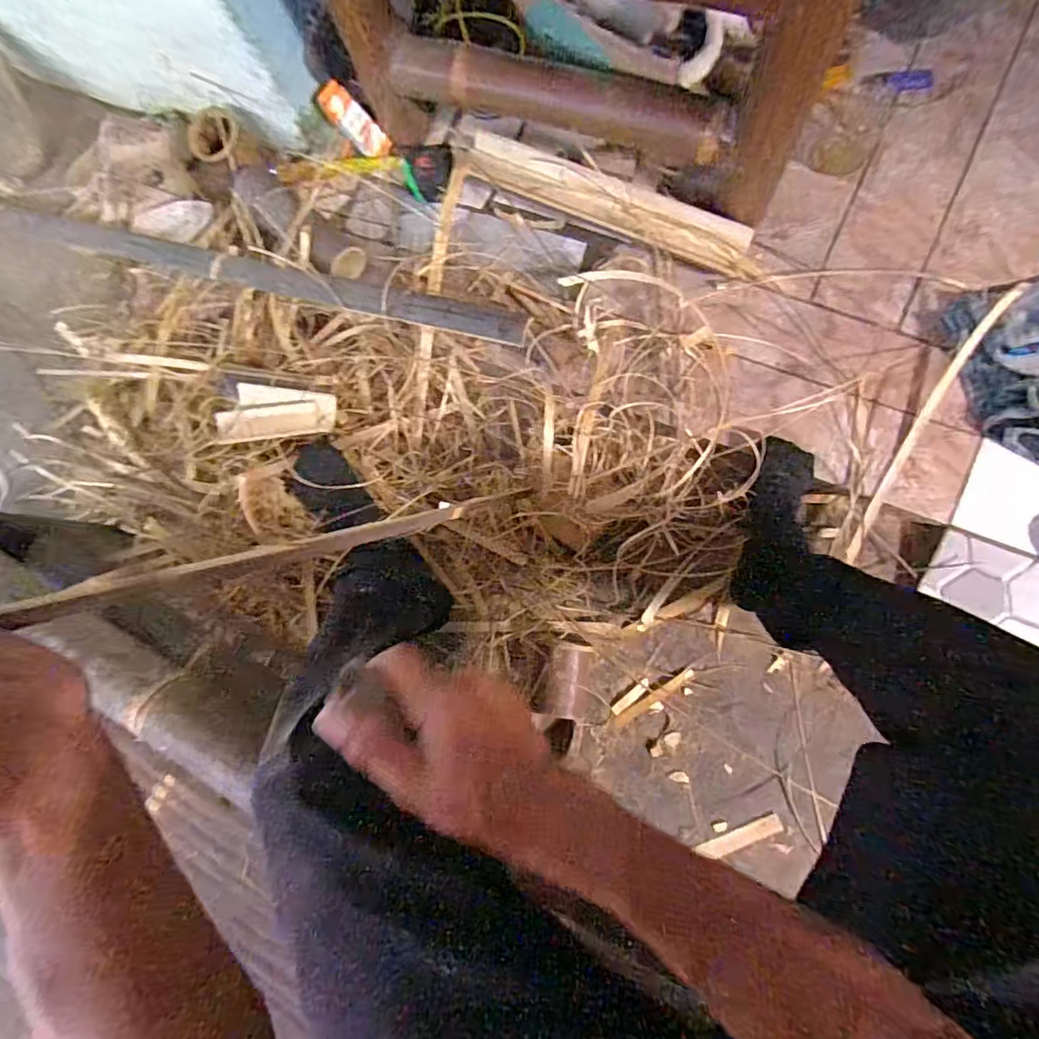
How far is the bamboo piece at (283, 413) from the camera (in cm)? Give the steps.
Opposite edges: (214, 415), (337, 405)
Physical size ≈ 18.0 cm
Size in the image = √((337 − 214)² + (415 − 405)²) = 123 px
Focal length ≈ 560 px
Depth = focal length × physical size / size in the image = 560 × 18.0 / 123 = 82.0 cm
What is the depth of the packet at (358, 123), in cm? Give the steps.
Opposite edges: (319, 87), (388, 155)
Physical size ≈ 15.2 cm
Size in the image = √((388 − 319)² + (155 − 87)²) = 97 px
Depth = focal length × physical size / size in the image = 560 × 15.2 / 97 = 87.8 cm
